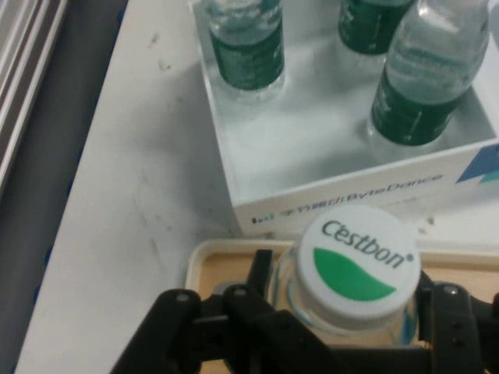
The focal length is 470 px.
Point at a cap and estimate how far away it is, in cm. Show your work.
Position in the image: (359, 262)
Opposite edges: (350, 329), (365, 206)
Size in the image = sqrt((365 - 350)**2 + (329 - 206)**2) = 124 px
True size ~ 3.9 cm
Depth = focal length * true size / size in the image = 470 * 3.9 / 124 = 14.8 cm
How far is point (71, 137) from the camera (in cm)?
69.6
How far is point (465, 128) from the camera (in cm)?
38.9
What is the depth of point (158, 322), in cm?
12.1
